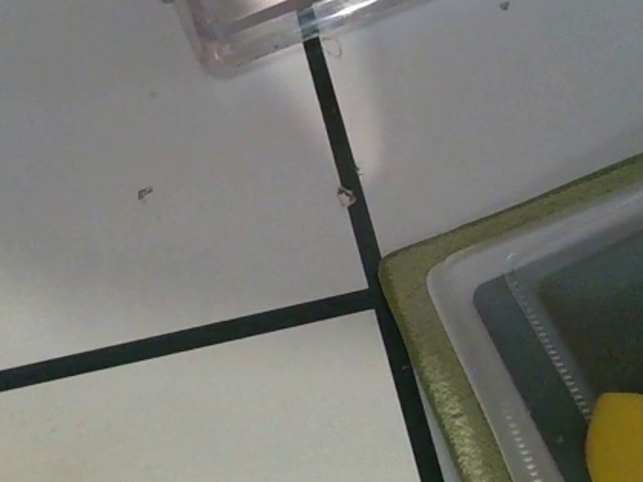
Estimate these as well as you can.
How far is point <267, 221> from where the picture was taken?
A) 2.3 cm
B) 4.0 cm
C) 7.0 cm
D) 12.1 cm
D) 12.1 cm
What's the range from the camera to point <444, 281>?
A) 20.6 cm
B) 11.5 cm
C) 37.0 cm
B) 11.5 cm
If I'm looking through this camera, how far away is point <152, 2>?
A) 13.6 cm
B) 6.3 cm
A) 13.6 cm
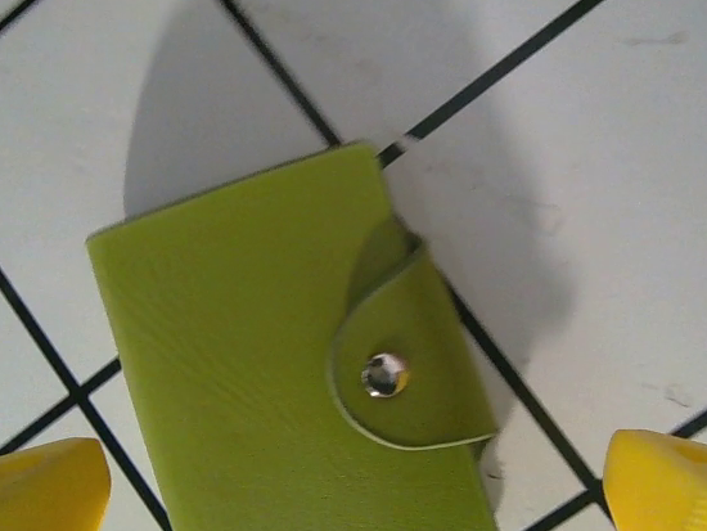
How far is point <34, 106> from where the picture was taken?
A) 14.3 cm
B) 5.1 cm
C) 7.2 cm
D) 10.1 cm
A) 14.3 cm
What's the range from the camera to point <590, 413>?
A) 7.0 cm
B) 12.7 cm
B) 12.7 cm
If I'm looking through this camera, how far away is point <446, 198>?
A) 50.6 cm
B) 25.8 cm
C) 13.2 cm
C) 13.2 cm
